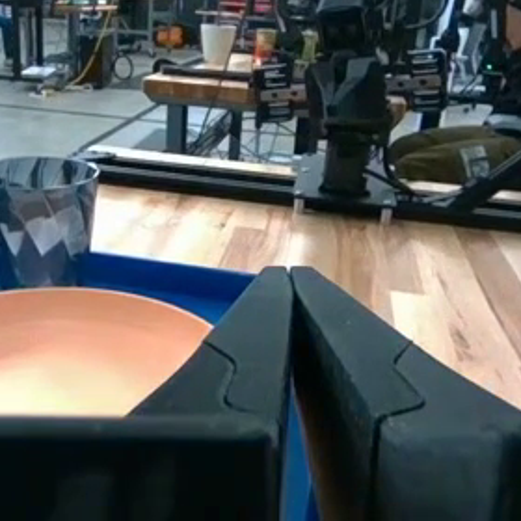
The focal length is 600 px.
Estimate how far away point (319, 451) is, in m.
0.082
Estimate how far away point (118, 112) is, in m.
4.872
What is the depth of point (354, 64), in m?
0.571
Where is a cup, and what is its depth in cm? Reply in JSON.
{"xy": [38, 192], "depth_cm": 41.9}
